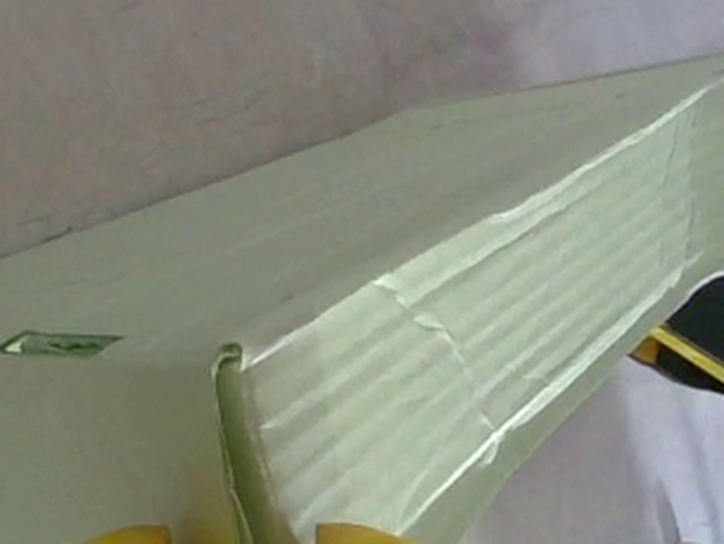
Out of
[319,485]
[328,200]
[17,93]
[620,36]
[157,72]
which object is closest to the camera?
[319,485]

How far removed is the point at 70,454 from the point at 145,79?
125 mm

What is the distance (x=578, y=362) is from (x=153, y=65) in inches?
4.69

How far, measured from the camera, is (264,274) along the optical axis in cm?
11.5

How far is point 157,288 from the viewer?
0.119 m

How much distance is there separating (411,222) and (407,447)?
0.107ft

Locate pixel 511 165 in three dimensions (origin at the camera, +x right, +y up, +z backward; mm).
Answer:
(23, 17, -153)

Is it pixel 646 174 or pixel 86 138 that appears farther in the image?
pixel 86 138

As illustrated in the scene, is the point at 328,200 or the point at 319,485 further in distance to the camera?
the point at 328,200

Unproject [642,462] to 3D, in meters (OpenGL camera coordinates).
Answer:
(0.123, -0.084, -0.442)

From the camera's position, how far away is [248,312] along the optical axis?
0.326 ft

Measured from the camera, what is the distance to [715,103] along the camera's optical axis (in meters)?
0.187

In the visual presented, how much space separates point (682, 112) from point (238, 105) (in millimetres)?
105

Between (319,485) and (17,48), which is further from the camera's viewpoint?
(17,48)

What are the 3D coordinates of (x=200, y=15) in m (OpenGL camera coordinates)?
(-0.039, 0.063, -0.222)

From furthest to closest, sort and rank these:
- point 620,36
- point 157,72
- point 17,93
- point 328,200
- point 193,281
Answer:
point 620,36, point 157,72, point 17,93, point 328,200, point 193,281

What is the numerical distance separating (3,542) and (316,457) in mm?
49

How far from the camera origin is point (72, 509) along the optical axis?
103 mm

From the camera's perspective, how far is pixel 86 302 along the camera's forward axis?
0.120 m

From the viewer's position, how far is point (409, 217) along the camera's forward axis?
0.428ft

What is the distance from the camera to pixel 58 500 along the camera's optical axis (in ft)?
0.345

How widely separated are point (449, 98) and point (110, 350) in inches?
8.22

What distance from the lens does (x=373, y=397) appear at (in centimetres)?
10.2
